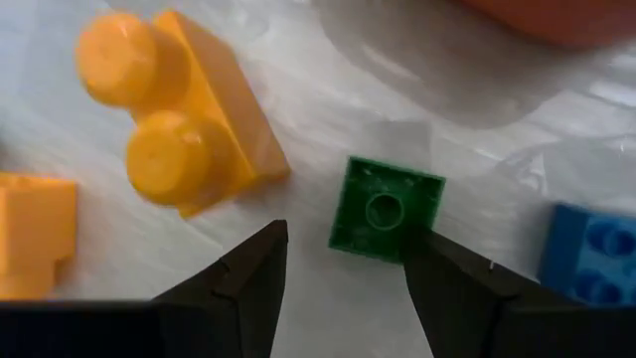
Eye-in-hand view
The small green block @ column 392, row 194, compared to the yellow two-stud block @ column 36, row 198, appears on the right side in the image.
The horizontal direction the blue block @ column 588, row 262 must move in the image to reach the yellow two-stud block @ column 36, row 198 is left.
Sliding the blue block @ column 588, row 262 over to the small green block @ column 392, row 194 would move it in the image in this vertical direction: up.
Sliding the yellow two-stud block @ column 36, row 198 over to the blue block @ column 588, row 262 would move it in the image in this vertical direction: down.
